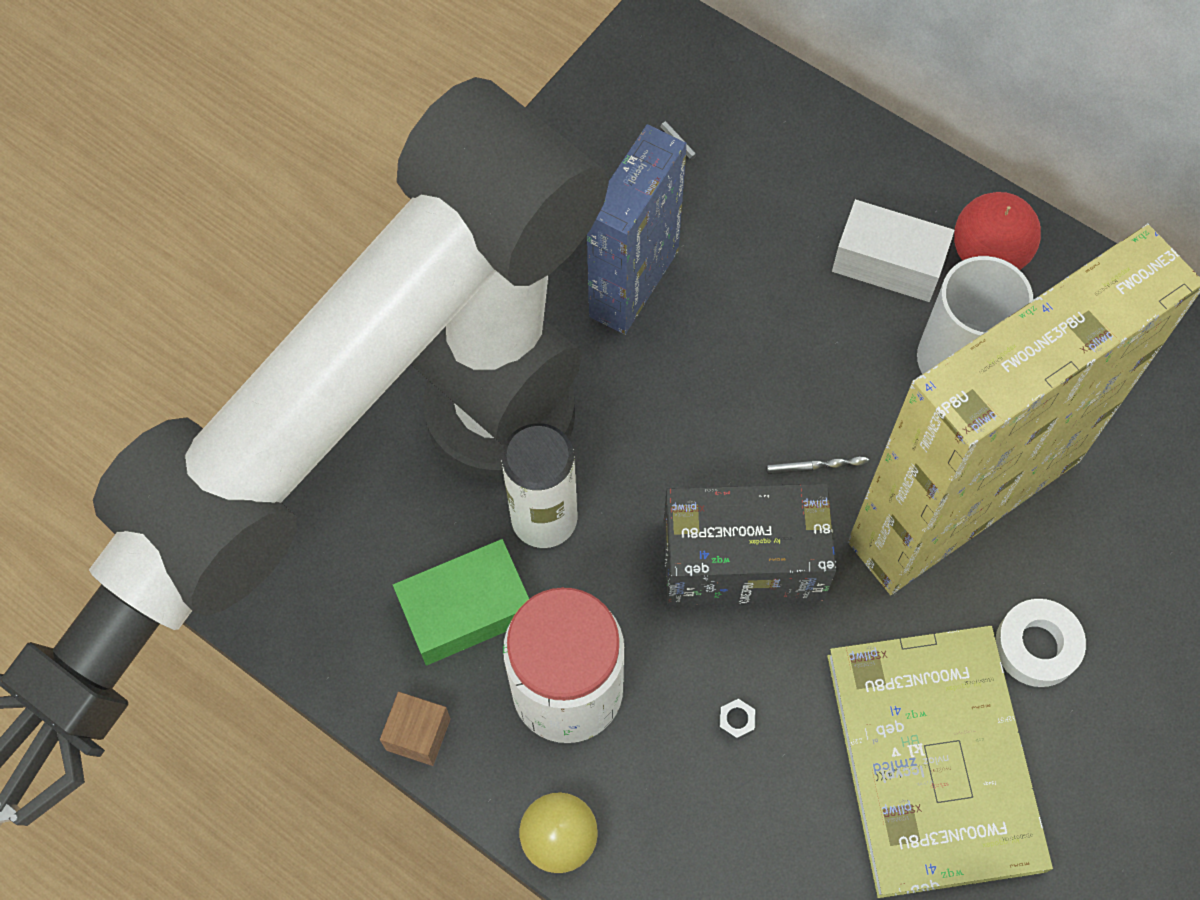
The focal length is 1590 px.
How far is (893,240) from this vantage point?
132.9 cm

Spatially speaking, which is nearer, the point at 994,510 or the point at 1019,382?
the point at 1019,382

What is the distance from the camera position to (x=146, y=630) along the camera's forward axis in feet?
3.51

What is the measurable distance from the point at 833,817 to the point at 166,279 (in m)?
1.35

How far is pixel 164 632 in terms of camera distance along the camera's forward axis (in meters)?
1.98

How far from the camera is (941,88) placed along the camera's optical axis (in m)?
1.43

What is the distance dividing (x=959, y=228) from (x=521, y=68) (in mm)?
1123

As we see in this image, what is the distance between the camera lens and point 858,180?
140.2cm

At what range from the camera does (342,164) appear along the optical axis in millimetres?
2247

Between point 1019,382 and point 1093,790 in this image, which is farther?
point 1093,790

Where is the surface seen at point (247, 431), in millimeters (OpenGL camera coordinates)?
(-231, 12, -1040)

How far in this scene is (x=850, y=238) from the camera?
4.364 ft

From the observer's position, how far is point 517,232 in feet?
3.21

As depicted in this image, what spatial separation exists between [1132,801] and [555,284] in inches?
24.42

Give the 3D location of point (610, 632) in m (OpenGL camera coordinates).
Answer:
(0.007, -0.126, -1.102)

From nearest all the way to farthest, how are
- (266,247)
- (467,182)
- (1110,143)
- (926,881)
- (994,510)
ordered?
1. (467,182)
2. (926,881)
3. (994,510)
4. (1110,143)
5. (266,247)

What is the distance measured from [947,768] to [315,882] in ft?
3.09
